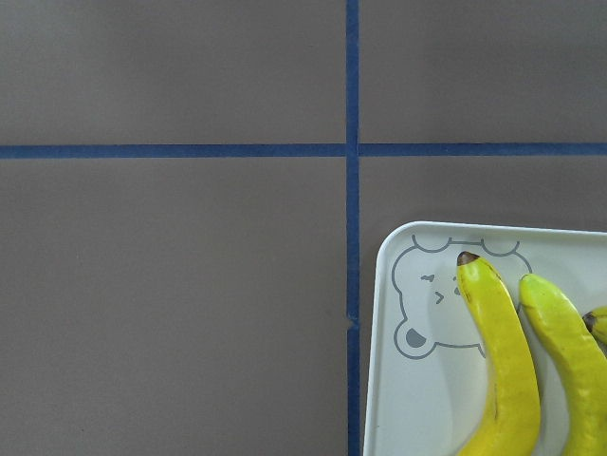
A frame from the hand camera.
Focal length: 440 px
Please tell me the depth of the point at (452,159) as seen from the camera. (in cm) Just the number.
34.8

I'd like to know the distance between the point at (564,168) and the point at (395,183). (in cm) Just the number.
13.6

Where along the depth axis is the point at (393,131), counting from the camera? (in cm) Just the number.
34.6

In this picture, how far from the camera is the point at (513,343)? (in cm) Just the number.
32.4

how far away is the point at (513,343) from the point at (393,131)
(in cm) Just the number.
18.2

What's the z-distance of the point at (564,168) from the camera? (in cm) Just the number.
35.2

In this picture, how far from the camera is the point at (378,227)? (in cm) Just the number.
35.0

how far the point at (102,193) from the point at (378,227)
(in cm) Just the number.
21.7

